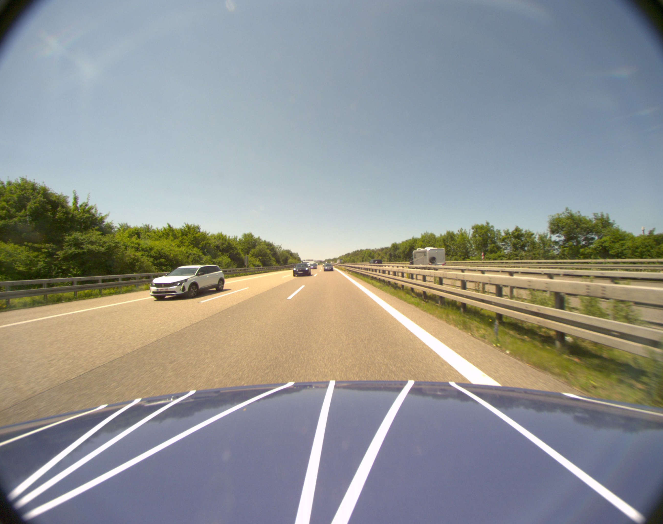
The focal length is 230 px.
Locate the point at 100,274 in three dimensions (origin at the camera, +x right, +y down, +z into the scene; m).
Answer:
(-16.96, 0.76, 17.03)

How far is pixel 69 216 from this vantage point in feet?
54.1

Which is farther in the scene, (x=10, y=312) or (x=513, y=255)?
(x=513, y=255)

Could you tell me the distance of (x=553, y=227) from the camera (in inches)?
982

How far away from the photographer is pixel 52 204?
16.1 metres

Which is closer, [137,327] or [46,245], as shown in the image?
[137,327]

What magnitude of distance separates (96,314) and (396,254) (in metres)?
70.8

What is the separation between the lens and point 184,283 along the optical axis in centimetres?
1125

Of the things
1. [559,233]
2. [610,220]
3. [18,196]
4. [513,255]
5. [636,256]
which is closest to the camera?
[18,196]

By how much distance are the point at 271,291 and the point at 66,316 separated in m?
8.20

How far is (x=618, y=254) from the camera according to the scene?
795 inches

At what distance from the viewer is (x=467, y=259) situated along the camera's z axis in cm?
4079

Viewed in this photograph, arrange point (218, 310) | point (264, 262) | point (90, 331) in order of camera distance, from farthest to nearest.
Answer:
point (264, 262)
point (218, 310)
point (90, 331)

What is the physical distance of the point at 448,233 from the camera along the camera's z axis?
45754mm

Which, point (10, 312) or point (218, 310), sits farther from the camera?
point (10, 312)

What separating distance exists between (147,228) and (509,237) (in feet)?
217

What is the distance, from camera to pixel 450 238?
44.8 m

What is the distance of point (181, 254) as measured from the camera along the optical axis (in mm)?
26437

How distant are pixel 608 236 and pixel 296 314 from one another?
3052 cm

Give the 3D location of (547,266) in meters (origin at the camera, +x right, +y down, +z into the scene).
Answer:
(22.13, 0.16, 24.01)

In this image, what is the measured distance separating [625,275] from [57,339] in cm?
3095

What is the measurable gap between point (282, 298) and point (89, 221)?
20.5 m

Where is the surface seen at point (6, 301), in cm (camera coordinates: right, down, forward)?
(-1347, 153, 961)
